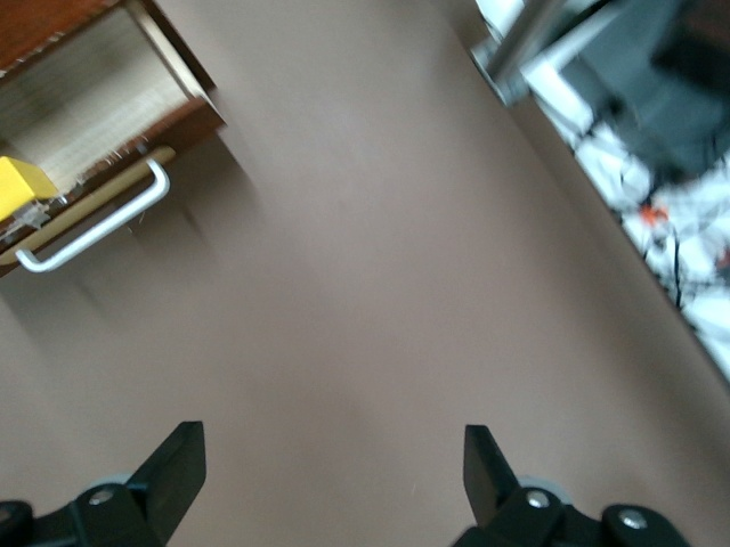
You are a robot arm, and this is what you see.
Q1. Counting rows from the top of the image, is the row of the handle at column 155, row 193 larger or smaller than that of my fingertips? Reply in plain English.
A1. The row number is smaller for the handle at column 155, row 193.

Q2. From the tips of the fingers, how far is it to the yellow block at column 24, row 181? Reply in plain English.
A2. The distance from the fingertips to the yellow block at column 24, row 181 is 39.5 cm.

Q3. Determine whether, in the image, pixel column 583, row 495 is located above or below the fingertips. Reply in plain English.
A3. Pixel column 583, row 495 appears below the fingertips in the image.

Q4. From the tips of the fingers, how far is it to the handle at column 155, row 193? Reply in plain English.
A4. The distance from the fingertips to the handle at column 155, row 193 is 38.9 cm.

